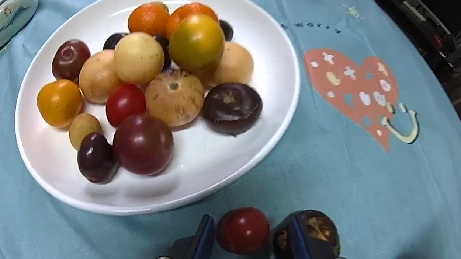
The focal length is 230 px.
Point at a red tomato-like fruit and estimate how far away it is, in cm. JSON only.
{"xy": [243, 230], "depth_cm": 12.8}
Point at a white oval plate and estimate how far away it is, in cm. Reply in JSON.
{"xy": [267, 134], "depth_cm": 15.2}
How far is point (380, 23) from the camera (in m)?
0.309
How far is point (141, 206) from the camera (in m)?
0.113
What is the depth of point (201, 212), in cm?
14.7
